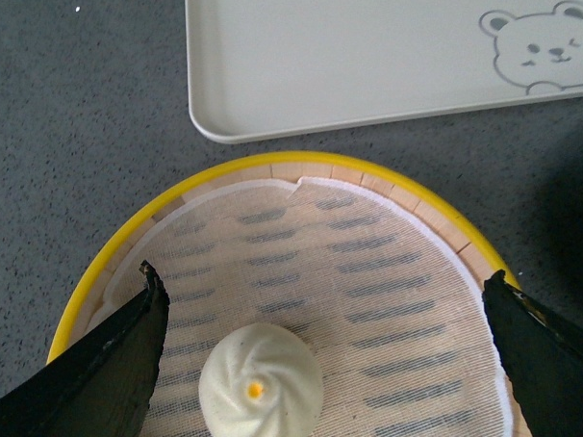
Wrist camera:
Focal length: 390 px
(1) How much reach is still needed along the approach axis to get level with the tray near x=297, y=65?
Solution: 27.1 cm
